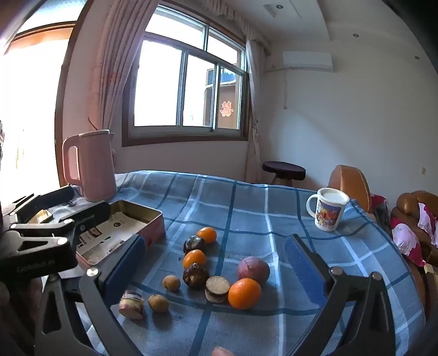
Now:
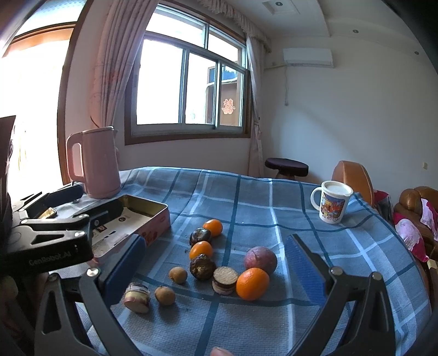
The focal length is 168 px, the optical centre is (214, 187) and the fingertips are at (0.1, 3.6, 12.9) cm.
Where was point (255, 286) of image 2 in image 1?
[246, 296]
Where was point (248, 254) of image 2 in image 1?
[241, 263]
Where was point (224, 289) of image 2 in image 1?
[216, 298]
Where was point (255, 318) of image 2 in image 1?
[246, 328]
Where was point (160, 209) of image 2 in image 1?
[154, 216]
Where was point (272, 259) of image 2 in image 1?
[264, 269]
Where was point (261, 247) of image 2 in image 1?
[254, 257]
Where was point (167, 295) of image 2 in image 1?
[160, 302]
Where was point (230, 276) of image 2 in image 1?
[223, 286]
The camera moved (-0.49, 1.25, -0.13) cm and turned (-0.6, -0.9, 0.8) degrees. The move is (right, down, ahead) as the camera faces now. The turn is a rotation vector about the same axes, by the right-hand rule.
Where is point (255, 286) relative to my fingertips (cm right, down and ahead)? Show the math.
Same point in image 1: (246, 296)
Lens distortion: too large to triangulate
Depth by eye ≈ 17.6 cm
Right of the camera ≈ 5.0 cm
Down from the camera ≈ 12.1 cm
From the fingertips = (right, down, depth) − fingertips = (5.0, 12.1, 17.6) − (0.1, 3.6, 12.9) = (4.9, 8.5, 4.7) cm
Is that point where the fingertips would close? no
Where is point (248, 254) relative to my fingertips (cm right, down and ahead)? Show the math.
Same point in image 1: (241, 263)
Lens distortion: small
Corrected for the turn = (241, 263) rotated by (0.6, 0.9, -0.8) degrees = (245, 261)
Parallax in y = 261 − 254 = 7 px, too small to triangulate
Depth by eye ≈ 23.4 cm
Right of the camera ≈ 5.1 cm
Down from the camera ≈ 10.0 cm
From the fingertips = (right, down, depth) − fingertips = (5.1, 10.0, 23.4) − (0.1, 3.6, 12.9) = (5.0, 6.4, 10.5) cm
Is that point where the fingertips would close? no
